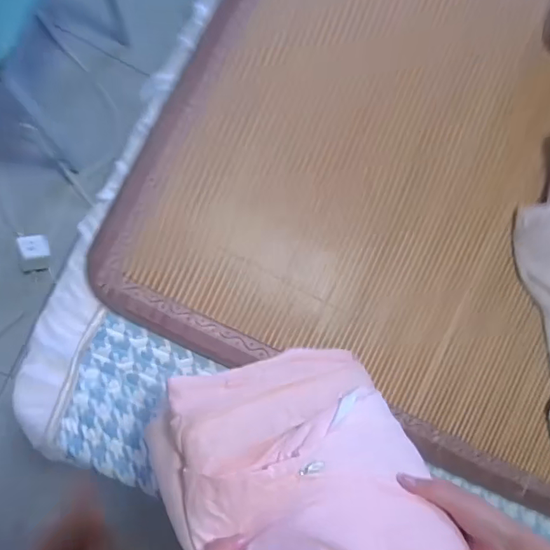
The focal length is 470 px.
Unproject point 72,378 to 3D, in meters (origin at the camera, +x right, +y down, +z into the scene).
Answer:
(-0.277, 0.147, 0.624)

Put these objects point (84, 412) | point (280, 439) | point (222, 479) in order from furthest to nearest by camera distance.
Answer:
1. point (84, 412)
2. point (280, 439)
3. point (222, 479)

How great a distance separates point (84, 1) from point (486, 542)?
1.321 m

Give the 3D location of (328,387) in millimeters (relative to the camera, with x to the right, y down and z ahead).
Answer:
(58, 129, 498)

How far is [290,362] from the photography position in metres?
0.525

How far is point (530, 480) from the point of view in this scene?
72.3 centimetres

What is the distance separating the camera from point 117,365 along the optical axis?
0.636 meters

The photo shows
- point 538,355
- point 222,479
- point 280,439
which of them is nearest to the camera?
point 222,479

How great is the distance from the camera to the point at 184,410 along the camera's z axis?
17.95 inches

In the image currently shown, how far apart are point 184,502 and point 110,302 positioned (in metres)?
0.325

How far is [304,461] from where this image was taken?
42.5 cm

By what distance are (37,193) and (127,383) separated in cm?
70.8

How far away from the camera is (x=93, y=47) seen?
1.224m

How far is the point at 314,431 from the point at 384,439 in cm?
8.0

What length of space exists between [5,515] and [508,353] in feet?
4.187

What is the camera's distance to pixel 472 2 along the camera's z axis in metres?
0.793

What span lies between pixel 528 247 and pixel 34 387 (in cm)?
76.2

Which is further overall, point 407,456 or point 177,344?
point 177,344

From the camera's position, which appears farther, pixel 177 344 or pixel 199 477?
pixel 177 344

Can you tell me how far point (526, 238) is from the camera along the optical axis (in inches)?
29.55

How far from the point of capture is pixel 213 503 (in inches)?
15.86

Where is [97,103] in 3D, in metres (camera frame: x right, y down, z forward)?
(-0.420, -0.381, 1.204)

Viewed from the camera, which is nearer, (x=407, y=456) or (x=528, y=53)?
(x=407, y=456)
